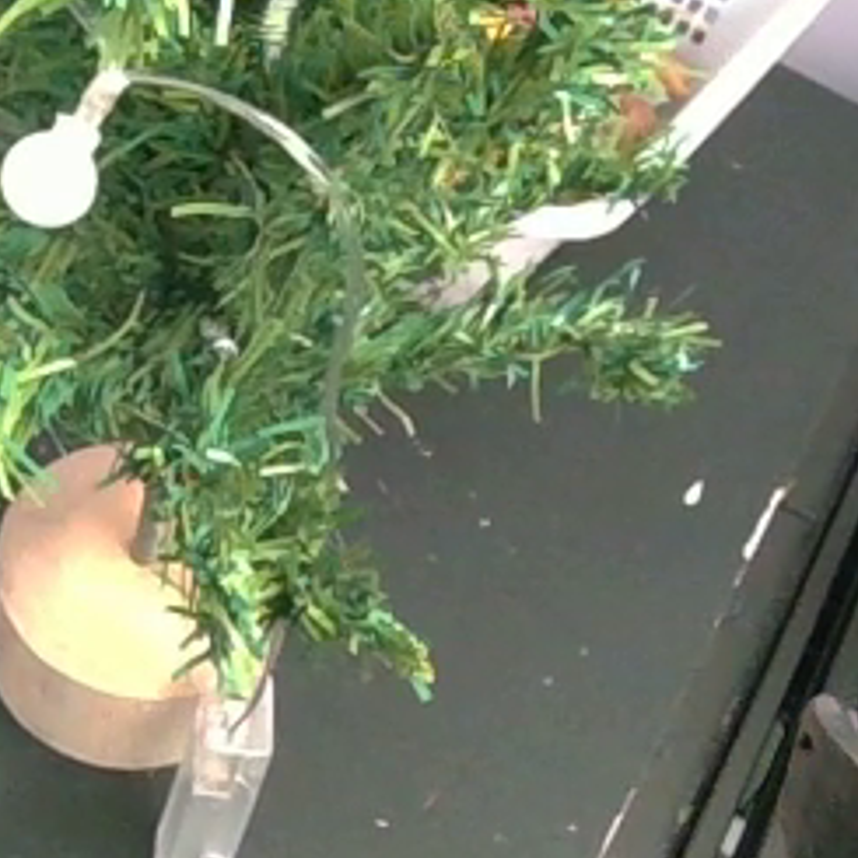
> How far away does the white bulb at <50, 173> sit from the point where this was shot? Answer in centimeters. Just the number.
22
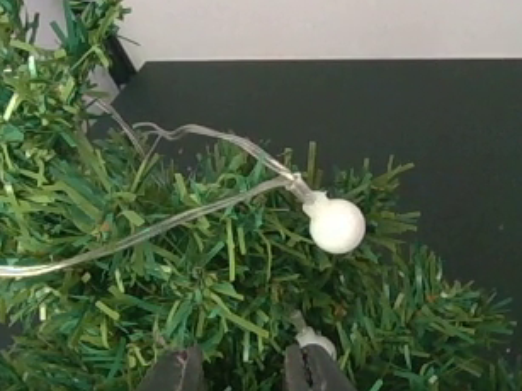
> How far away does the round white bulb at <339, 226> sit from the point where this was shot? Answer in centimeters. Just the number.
18
